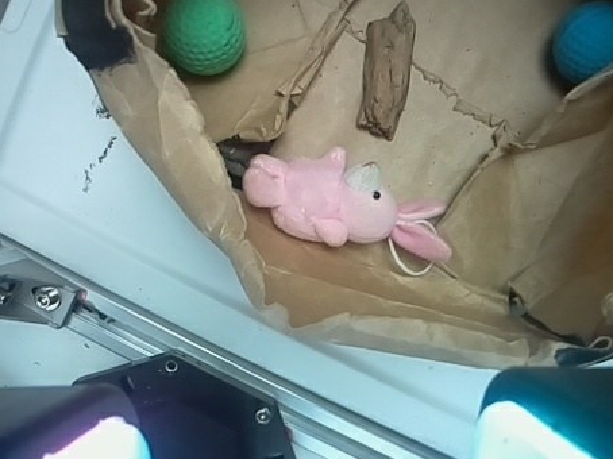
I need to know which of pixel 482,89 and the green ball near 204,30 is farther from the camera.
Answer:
Farther: pixel 482,89
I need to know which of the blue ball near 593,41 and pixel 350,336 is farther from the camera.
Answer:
Farther: the blue ball near 593,41
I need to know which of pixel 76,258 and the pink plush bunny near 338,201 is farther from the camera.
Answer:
Farther: pixel 76,258
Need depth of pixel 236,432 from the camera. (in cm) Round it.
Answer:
24 centimetres.
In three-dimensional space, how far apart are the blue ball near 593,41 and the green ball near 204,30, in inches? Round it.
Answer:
About 7 inches, straight-line.
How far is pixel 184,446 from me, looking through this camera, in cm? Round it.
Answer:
The camera is 21 centimetres from pixel 184,446.
